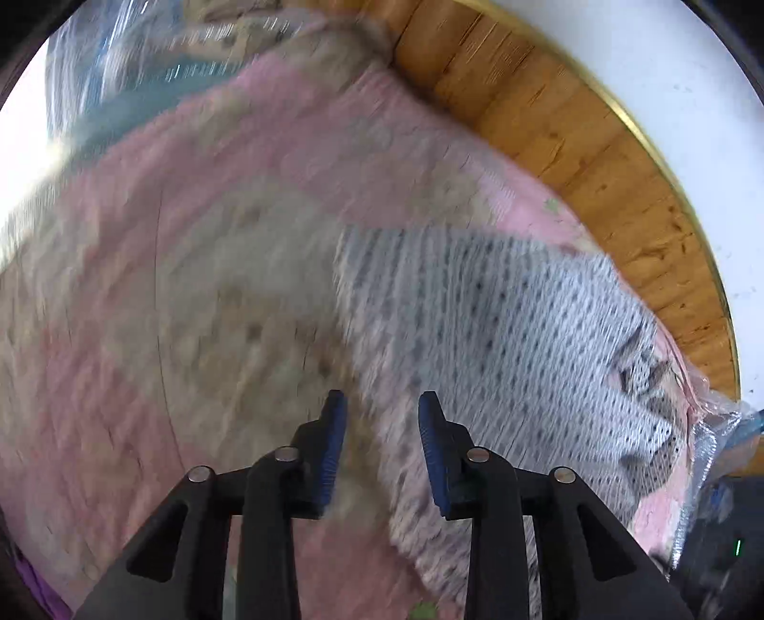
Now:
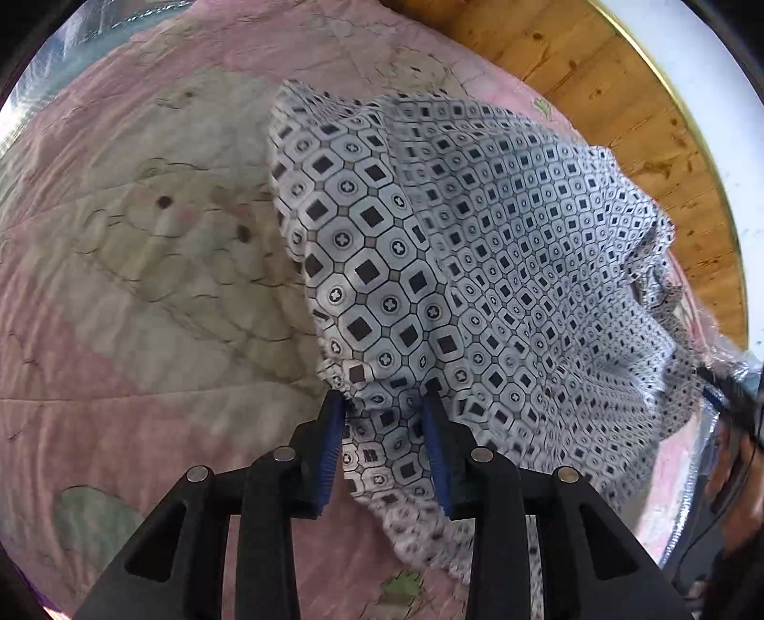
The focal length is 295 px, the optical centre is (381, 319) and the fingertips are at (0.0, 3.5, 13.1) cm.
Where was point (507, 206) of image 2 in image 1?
[520, 336]
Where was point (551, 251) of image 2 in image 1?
[548, 367]
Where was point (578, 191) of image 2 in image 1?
[577, 316]
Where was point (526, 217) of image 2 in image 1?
[534, 342]
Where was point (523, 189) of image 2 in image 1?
[534, 320]
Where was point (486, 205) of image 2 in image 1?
[505, 339]
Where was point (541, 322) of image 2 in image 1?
[534, 425]
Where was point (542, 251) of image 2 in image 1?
[542, 368]
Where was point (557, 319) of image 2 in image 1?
[546, 421]
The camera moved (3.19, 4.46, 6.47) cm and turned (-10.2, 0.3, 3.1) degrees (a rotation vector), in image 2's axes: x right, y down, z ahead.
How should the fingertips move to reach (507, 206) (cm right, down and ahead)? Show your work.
Same point in image 1: (520, 336)
Lens distortion: too large to triangulate
Depth ≈ 16.6 cm
Right of the camera ≈ 8.0 cm
Down from the camera ≈ -7.3 cm
From the fingertips = (right, down, depth) - fingertips = (8.0, -7.3, 16.6) - (0.0, 3.5, 13.1) = (8.0, -10.8, 3.5) cm
Is that point where the fingertips would close? no
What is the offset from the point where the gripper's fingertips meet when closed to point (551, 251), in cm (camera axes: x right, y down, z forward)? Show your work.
Same point in image 1: (548, 367)
Lens distortion: too large to triangulate
Depth ≈ 18.2 cm
Right of the camera ≈ 12.2 cm
Down from the camera ≈ -4.9 cm
From the fingertips = (right, down, depth) - fingertips = (12.2, -4.9, 18.2) - (0.0, 3.5, 13.1) = (12.2, -8.4, 5.1) cm
Is that point where the fingertips would close? no
